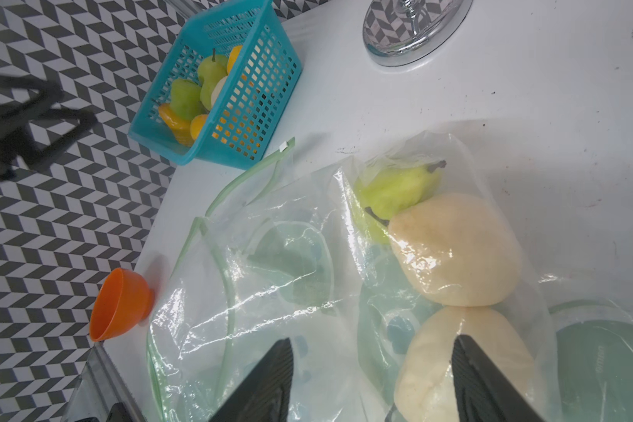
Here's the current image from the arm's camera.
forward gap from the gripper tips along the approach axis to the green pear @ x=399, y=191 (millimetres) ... 108
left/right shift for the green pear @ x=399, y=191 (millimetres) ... 30 to the right
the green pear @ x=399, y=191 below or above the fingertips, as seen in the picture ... above
